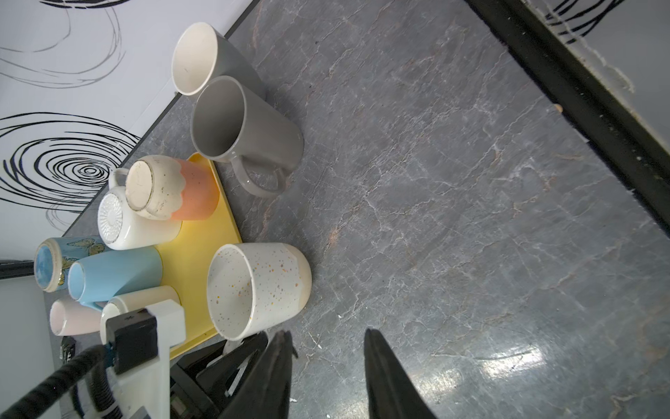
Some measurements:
Estimate the extra distance from the camera to the tray located at (192,261) compared with the mug located at (259,286). Measure in millimetres. Answer: 174 millimetres
the depth at point (133,270)? Measure in millimetres. Answer: 401 millimetres
What is the true 3D distance from the mug located at (259,286) to point (121,143)? Measure in millimetres. Answer: 535 millimetres
How far do you reckon point (526,26) is from the tray located at (192,261)? Measure in millimetres. Answer: 542 millimetres
At what distance from the camera does point (121,143) appear? Measure in millimetres. Answer: 526 millimetres
what is distance between point (469,346) and point (133,270)
Measure in millimetres. Answer: 503 millimetres
Tell me the distance from the camera to point (498,326). Measure in millimetres. Answer: 225 millimetres
camera to point (469,346) distance pls
Measure in millimetres. Answer: 234 millimetres
